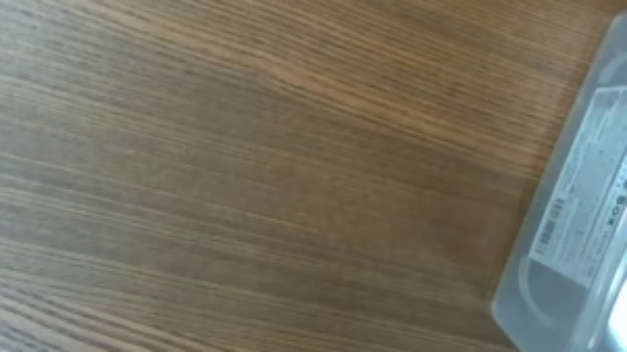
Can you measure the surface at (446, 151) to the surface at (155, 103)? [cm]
13.5 centimeters or so.

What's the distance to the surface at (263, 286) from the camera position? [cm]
About 31.5 centimeters.

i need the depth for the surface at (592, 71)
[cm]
Maybe 31.8 centimeters.

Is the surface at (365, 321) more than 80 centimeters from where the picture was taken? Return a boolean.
false

